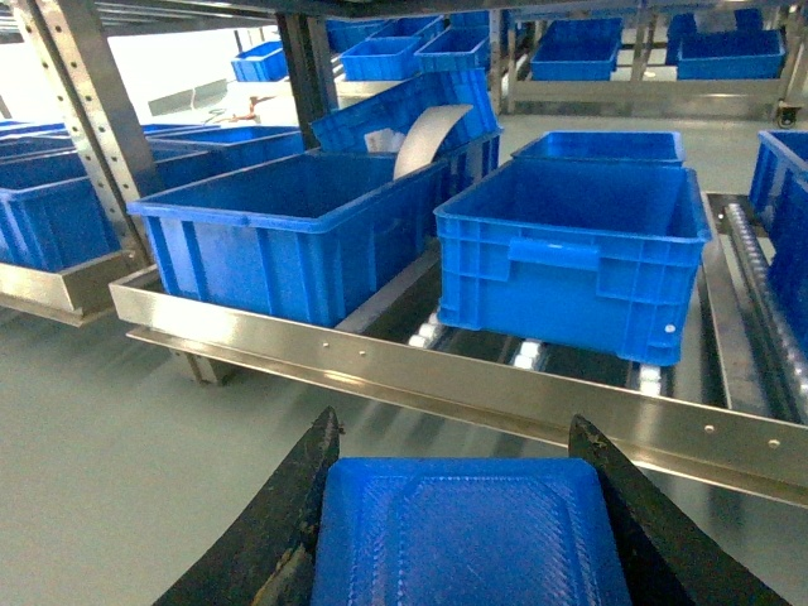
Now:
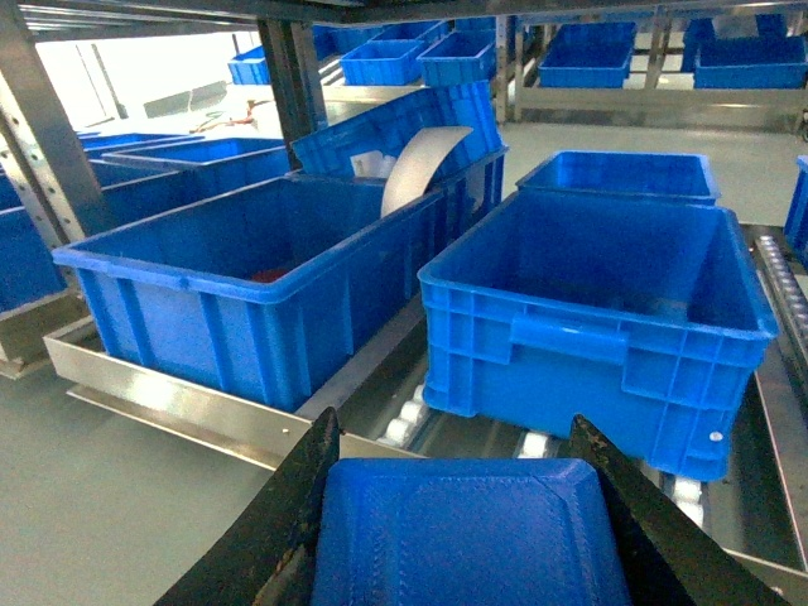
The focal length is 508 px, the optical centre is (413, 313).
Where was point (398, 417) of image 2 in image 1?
[417, 334]
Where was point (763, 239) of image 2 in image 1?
[731, 206]
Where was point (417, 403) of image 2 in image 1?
[432, 325]
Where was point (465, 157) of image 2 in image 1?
[465, 134]
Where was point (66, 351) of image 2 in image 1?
[130, 295]
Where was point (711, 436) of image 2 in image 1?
[666, 328]
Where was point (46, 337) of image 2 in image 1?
[111, 284]
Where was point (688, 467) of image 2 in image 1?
[650, 355]
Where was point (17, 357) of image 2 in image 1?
[78, 308]
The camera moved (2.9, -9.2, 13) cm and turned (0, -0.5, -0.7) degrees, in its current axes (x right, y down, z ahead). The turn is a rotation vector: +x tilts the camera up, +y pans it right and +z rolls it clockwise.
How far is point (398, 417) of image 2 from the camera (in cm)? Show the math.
Same point in image 1: (417, 334)
Lens distortion: small
With the camera's turn undone = (417, 334) rotated by (0, 0.5, 0.7) degrees = (421, 334)
Disparity in y = 334 − 417 = -83 px
Pixels from centre = 334 − 313 = 21 px
Depth = (focal length × move down − pixels from centre × move ahead) / disparity = (508 × (-9.2) − 21 × 13) / (-83) = (-4673.6 − 273) / (-83) = -4946.6 / (-83) = 59.6 cm
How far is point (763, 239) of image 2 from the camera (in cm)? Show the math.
Same point in image 1: (731, 206)
Lens distortion: small
With the camera's turn undone = (731, 206) rotated by (0, 0.5, 0.7) degrees = (738, 209)
Disparity in y = 209 − 239 = -30 px
Pixels from centre = 209 − 313 = -104 px
Depth = (focal length × move down − pixels from centre × move ahead) / disparity = (508 × (-9.2) − (-104) × 13) / (-30) = (-4673.6 − (-1352)) / (-30) = -3321.6 / (-30) = 110.7 cm
